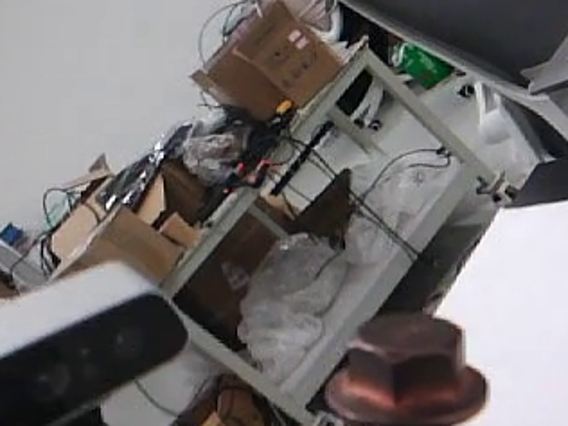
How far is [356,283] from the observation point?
2636mm

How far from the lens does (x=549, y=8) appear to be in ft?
4.037

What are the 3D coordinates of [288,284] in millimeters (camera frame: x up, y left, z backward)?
(-226, -14, -2768)

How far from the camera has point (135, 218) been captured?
237.0 centimetres

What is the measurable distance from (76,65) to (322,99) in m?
1.534

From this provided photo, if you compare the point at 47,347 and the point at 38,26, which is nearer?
the point at 47,347

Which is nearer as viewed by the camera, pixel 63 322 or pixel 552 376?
pixel 63 322

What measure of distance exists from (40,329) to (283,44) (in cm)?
232.2

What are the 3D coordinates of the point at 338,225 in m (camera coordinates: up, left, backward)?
(-0.042, -0.181, -2.916)

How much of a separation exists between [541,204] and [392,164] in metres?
2.121

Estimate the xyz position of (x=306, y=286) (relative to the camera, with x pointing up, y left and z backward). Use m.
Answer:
(-0.226, -0.068, -2.697)

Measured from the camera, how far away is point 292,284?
9.048 ft

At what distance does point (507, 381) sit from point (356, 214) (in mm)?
2239

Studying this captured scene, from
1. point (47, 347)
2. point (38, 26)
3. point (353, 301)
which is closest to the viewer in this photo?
point (47, 347)

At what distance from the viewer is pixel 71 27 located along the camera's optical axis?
372.5 cm

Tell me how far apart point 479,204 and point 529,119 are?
1270 mm

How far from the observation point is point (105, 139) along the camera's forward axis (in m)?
3.747

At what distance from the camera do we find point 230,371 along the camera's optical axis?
2481mm

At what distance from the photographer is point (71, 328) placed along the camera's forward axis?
0.222m

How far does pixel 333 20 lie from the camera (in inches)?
132.75

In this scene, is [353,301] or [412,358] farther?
[353,301]

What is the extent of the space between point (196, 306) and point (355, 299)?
1.737 ft

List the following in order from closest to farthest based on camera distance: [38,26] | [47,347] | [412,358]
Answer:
[412,358] → [47,347] → [38,26]
